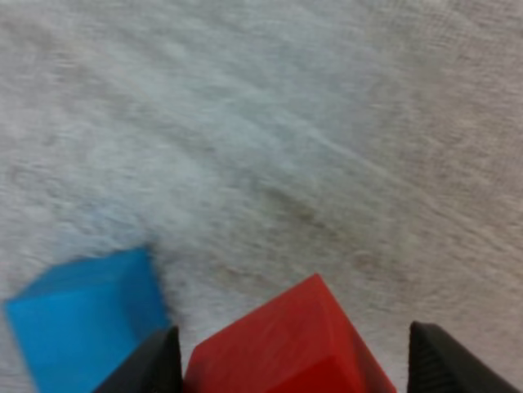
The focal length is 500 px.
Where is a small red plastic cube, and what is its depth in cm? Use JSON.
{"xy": [297, 344], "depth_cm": 10.1}
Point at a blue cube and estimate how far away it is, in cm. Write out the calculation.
Position in the image: (90, 310)
Edges: (19, 345), (162, 303)
Size in the image = √((162 − 19)² + (345 − 303)²) = 149 px
Real size ≈ 5.2 cm
Distance = focal length × real size / size in the image = 500 × 5.2 / 149 = 17.4 cm
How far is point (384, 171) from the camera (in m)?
0.20
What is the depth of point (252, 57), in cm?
18.4
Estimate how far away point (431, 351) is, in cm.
9.6
